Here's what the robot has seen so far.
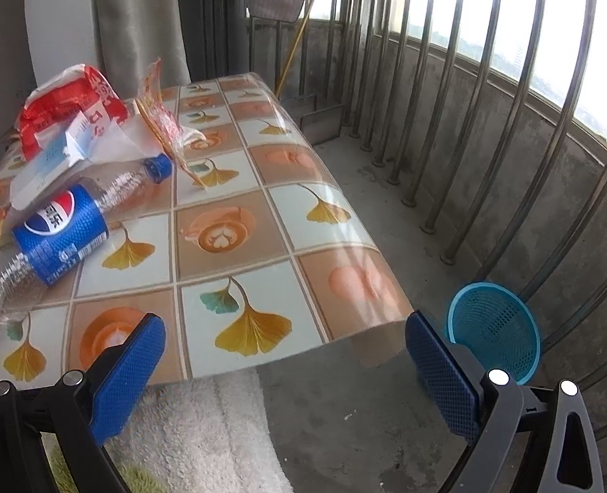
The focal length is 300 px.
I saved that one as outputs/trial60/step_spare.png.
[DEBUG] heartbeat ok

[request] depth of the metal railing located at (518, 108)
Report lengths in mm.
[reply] 529 mm
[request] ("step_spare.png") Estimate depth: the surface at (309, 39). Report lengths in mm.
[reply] 1400 mm
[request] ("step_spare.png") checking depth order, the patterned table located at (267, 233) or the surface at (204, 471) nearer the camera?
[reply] the surface at (204, 471)
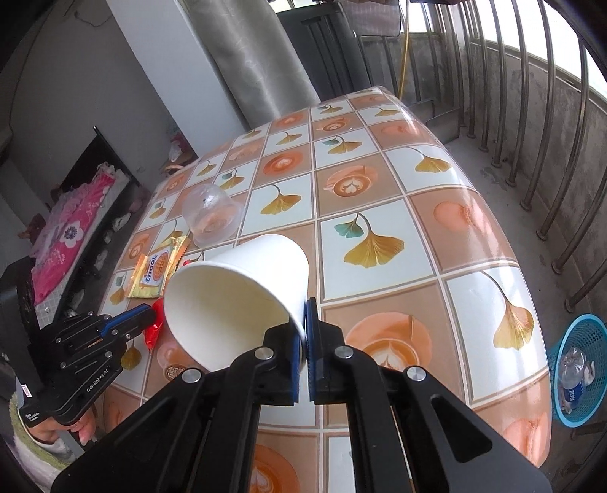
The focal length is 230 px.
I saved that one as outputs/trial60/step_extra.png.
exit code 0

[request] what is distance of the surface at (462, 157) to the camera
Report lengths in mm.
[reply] 897 mm
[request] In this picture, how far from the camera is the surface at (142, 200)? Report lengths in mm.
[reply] 1911 mm
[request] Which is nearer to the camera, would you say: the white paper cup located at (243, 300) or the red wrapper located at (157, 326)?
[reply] the white paper cup
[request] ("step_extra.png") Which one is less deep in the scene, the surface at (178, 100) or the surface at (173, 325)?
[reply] the surface at (173, 325)
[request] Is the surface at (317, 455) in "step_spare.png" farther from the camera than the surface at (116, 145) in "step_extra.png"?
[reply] no
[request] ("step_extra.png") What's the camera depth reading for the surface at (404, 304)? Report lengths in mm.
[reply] 158 mm
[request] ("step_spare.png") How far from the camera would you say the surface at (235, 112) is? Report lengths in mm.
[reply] 470 mm
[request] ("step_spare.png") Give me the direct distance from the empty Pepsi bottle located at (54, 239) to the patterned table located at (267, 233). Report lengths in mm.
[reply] 185 mm
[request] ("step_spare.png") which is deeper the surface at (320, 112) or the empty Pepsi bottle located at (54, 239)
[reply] the surface at (320, 112)
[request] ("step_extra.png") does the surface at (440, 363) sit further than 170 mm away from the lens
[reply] no
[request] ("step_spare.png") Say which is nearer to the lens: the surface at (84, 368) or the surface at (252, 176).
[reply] the surface at (84, 368)
